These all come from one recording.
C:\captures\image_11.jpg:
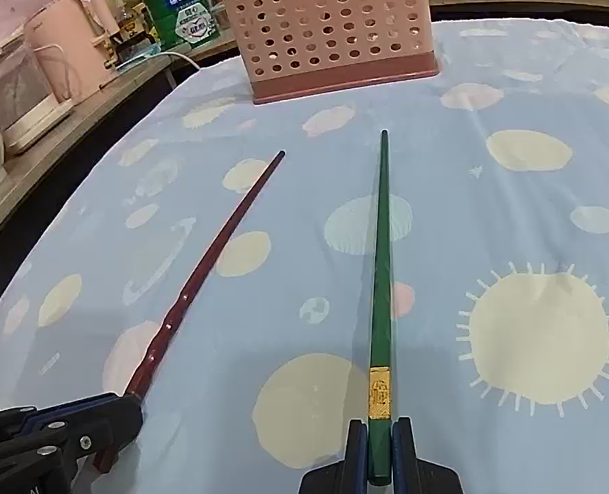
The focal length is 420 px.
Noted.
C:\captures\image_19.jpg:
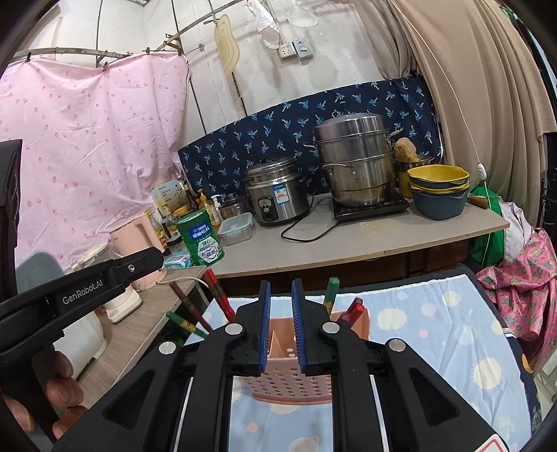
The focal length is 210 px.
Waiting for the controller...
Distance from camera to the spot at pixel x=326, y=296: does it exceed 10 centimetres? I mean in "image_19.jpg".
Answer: yes
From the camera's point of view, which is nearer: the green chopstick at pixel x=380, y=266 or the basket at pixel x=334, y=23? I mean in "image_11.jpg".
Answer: the green chopstick
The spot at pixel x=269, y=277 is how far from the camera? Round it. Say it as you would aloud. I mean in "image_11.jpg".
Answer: twenty-one centimetres
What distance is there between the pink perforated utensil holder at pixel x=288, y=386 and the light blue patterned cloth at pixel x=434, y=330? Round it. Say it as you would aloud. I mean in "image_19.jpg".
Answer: twenty-eight centimetres
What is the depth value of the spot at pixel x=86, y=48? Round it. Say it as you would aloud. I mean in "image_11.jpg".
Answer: seventy-three centimetres
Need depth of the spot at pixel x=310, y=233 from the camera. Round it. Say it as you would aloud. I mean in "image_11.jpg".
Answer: twenty-three centimetres
